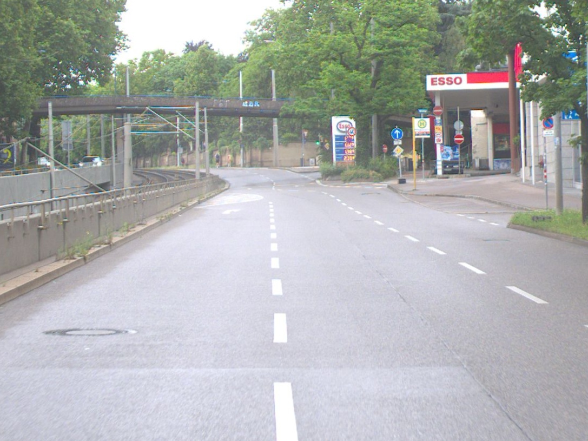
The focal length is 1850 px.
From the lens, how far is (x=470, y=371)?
1401cm

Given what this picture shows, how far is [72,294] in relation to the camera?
2267 cm

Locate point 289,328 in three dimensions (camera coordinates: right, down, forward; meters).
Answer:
(-0.04, 1.02, 17.65)

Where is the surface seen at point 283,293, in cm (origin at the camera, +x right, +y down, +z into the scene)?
(-13, 88, 2273)

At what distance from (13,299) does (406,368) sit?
7.06 m

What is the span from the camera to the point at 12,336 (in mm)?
16843

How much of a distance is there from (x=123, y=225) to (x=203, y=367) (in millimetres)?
25318

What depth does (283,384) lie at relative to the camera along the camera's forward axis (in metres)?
13.1

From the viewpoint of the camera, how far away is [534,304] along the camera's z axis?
69.4 ft

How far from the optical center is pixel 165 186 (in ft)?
179

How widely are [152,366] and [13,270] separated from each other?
9906mm

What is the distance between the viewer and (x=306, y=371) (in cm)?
1408

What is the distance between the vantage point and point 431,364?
47.3ft

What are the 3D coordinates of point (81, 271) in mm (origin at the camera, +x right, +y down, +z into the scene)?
(-3049, 729, 26756)

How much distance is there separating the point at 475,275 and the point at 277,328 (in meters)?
9.34

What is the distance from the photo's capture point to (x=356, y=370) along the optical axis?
14.1m

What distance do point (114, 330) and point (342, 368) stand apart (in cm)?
389
